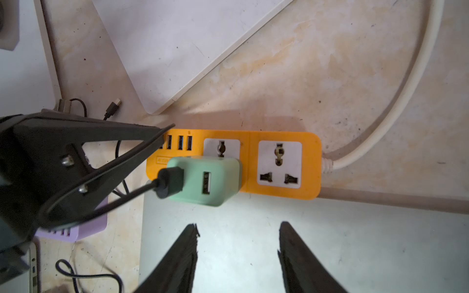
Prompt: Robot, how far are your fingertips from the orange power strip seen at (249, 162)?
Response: 2.3 inches

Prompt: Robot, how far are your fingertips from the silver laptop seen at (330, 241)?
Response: 3.5 inches

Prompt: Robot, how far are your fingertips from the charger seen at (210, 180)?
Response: 1.4 inches

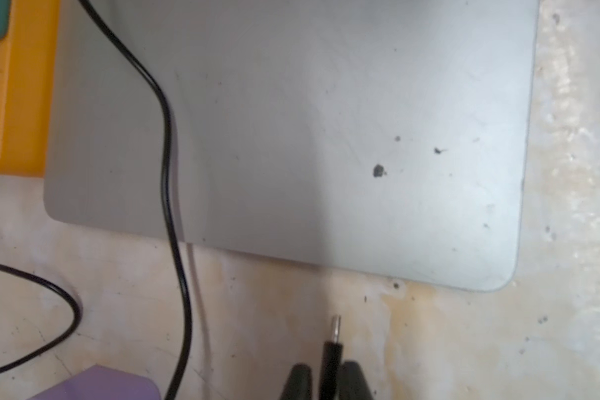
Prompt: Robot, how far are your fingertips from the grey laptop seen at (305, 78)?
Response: 3.7 inches

